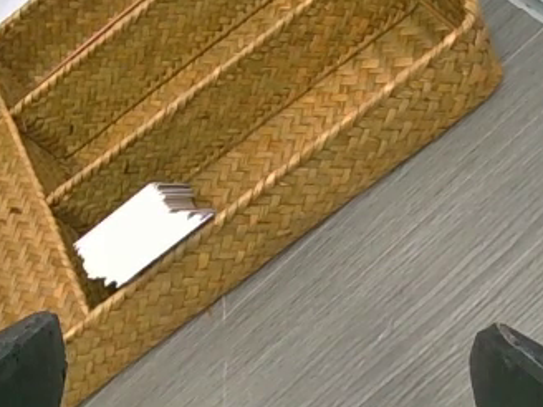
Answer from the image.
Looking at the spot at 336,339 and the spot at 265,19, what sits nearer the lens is the spot at 336,339.
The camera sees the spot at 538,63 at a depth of 0.400 m.
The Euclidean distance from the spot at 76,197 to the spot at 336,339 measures 0.172 m.
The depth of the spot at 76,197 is 0.420 m.
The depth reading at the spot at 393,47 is 0.437 m.
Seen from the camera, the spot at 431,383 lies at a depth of 0.342 m.
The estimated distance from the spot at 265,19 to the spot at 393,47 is 0.095 m.
